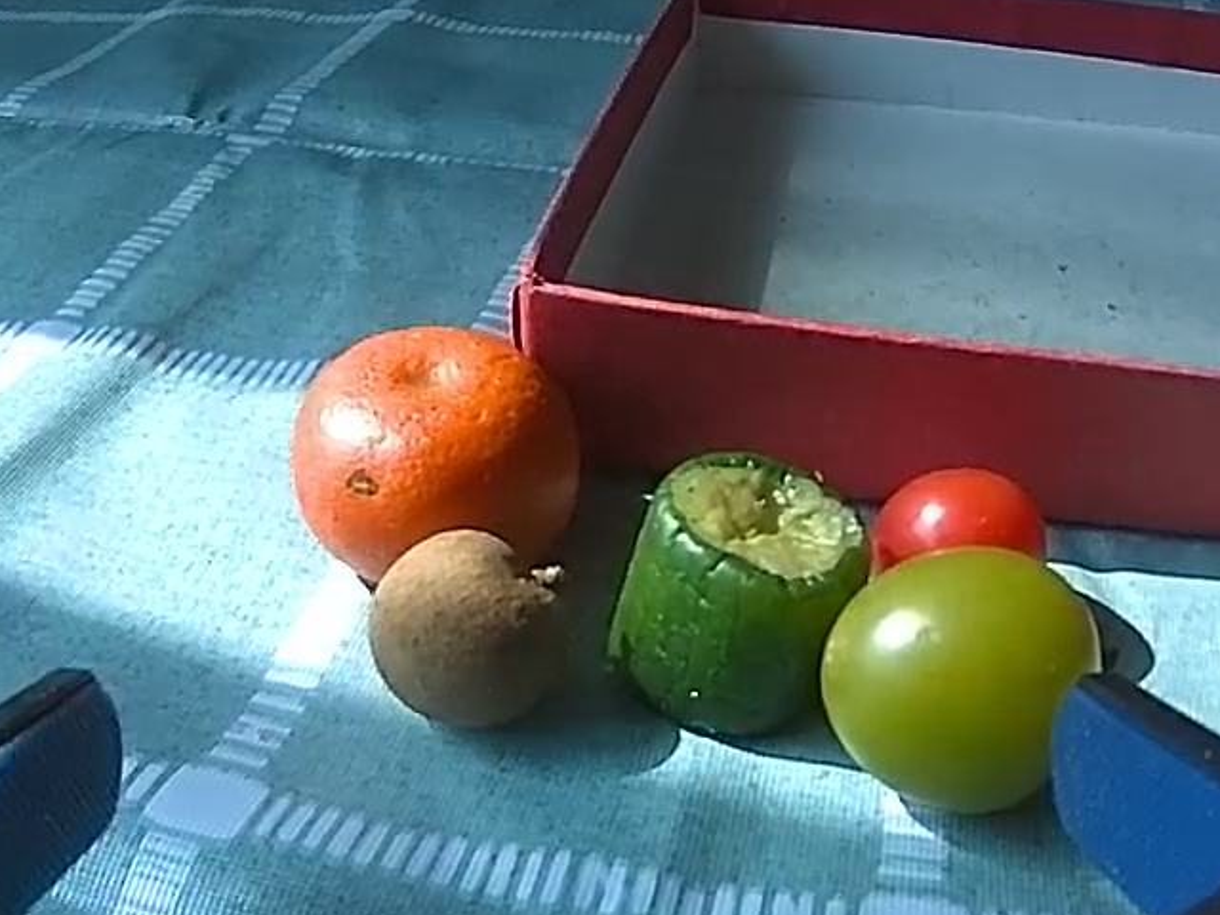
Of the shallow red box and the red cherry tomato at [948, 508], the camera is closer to the red cherry tomato.
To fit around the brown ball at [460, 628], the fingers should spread 1.0 in.
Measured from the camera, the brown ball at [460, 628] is 7.2 in away.
